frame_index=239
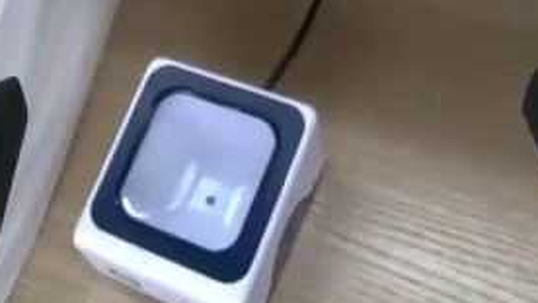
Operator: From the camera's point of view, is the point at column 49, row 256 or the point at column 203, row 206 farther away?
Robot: point at column 49, row 256
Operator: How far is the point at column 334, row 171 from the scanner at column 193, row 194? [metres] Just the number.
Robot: 0.109
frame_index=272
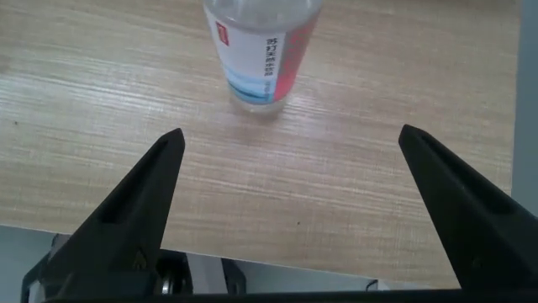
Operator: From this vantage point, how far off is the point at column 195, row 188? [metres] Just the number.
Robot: 0.262
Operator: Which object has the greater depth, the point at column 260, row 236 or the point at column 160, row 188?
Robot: point at column 260, row 236
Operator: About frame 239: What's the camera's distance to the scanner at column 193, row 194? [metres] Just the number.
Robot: 0.333
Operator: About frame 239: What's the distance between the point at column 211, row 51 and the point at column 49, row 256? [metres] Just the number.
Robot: 0.175
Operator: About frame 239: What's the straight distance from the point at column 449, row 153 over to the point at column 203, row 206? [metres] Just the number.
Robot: 0.168
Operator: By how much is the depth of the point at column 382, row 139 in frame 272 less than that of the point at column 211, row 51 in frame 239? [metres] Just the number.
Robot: 0.170
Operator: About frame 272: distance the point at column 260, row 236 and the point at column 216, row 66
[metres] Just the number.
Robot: 0.172
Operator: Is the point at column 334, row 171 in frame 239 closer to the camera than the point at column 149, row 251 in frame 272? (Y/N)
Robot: N
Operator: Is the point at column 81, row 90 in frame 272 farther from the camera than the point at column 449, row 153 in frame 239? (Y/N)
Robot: N
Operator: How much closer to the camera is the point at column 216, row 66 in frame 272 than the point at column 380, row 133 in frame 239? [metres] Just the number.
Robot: 0.139
